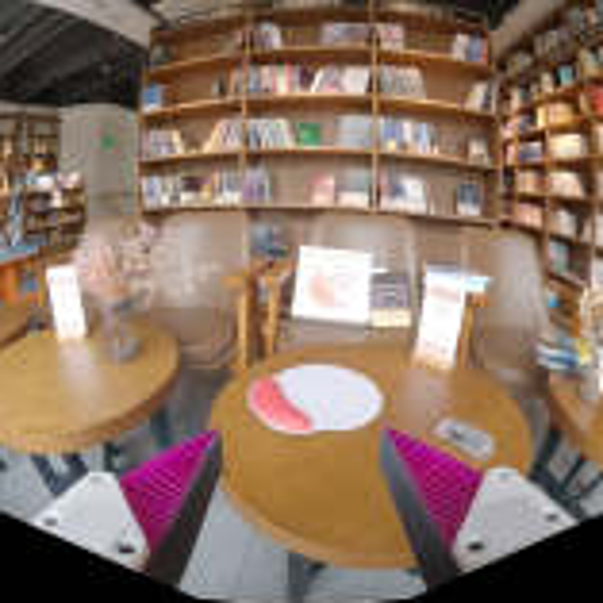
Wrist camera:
Question: From the camera, how far is the surface at (263, 397), in feet?
Answer: The surface at (263, 397) sits about 2.0 feet away.

Question: need distance the round wooden table seen at (355, 474) to the surface at (516, 128)
(Unit: feet)
Answer: About 14.1 feet apart.

Question: Please report the distance between the lens and the round wooden table seen at (355, 474). (Unit: feet)
Answer: Its depth is about 1.5 feet.

Question: the depth at the small dark mouse seen at (462, 439), in feet?
Answer: Roughly 1.6 feet from the viewpoint.

Question: Can you tell how far the surface at (190, 451) is from the camera, in feet?
Answer: The surface at (190, 451) sits about 0.4 feet away.

Question: For the surface at (228, 136) and the surface at (516, 128), which is farther from the camera?
Answer: The surface at (516, 128) is further away.

Question: What depth does the camera see the surface at (147, 151) at, in feet?
Answer: 7.2 feet or so.

Question: How far into the scene is the surface at (435, 117), counting from the camera, in feet?
Answer: Roughly 6.8 feet from the viewpoint.

